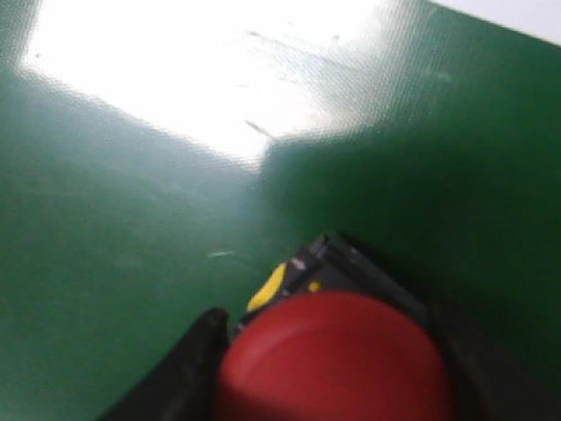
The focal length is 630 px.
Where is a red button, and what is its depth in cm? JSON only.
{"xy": [335, 410], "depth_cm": 8.4}
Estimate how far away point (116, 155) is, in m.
0.167
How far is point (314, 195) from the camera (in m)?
0.167
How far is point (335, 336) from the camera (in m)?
0.089
